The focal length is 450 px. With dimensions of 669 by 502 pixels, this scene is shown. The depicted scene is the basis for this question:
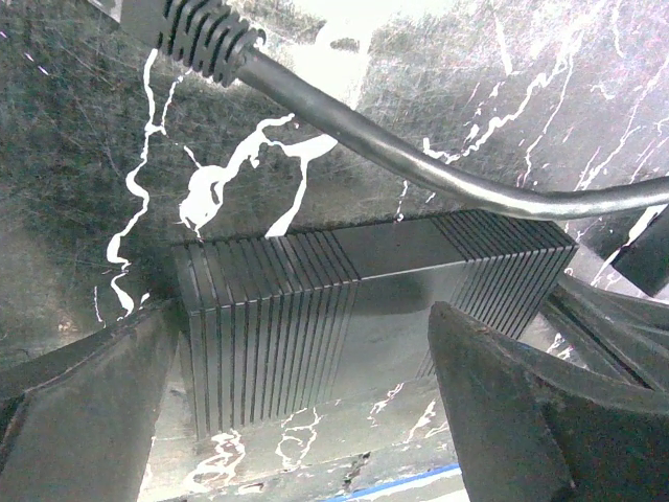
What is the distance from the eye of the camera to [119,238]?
123mm

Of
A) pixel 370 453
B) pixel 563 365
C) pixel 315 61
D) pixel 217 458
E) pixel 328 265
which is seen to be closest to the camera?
pixel 563 365

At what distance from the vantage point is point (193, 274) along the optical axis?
127 mm

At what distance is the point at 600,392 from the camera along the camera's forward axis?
0.08 metres

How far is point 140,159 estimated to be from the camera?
0.11 m

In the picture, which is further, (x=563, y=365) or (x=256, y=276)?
(x=256, y=276)

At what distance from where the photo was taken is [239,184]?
128 millimetres

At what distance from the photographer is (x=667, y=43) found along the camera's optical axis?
0.524ft

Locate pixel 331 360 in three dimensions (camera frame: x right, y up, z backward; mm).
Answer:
(-1, -37, -155)

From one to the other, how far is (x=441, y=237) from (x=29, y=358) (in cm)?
14.0

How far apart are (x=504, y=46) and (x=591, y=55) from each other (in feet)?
0.12

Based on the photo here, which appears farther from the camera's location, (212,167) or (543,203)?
(212,167)

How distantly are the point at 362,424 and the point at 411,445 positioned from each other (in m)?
0.07

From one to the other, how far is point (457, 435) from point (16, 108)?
13.3cm

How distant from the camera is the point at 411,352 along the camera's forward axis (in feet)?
0.56

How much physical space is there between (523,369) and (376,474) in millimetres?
272

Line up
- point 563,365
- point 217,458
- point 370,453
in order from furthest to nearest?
point 370,453
point 217,458
point 563,365

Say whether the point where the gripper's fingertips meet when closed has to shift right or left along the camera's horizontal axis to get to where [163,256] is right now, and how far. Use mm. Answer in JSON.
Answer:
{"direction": "left", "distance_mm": 40}

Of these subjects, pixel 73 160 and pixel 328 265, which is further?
pixel 328 265

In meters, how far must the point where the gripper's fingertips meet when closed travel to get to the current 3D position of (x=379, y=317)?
0.03

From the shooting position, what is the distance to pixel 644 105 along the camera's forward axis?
176mm

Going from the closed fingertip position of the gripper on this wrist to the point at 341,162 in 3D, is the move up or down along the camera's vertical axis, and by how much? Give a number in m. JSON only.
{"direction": "up", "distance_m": 0.046}

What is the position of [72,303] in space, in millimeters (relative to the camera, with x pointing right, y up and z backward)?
(-79, -16, -130)

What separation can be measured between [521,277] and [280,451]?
0.515 ft

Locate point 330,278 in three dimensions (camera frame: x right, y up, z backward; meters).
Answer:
(-0.001, -0.008, -0.135)

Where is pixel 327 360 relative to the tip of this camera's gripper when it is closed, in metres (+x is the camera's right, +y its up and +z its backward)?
(0.009, -0.018, -0.005)

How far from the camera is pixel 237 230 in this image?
138 mm
